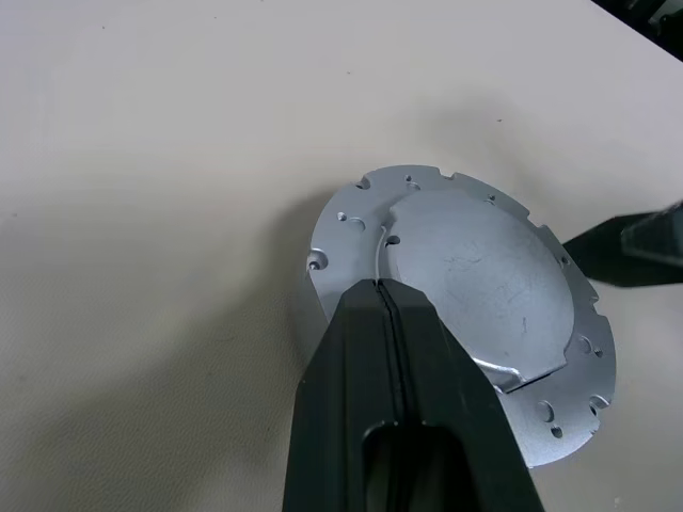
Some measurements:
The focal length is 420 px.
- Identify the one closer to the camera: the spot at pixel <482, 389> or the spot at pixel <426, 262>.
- The spot at pixel <482, 389>
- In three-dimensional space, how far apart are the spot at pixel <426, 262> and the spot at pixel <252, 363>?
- 2.2in
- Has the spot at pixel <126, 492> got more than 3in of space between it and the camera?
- Yes
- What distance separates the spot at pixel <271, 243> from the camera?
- 5.4in
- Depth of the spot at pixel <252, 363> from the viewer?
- 4.5in
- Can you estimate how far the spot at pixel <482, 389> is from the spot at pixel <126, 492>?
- 3.2in
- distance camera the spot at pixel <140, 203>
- 5.1in
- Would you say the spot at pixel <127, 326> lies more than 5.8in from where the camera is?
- No
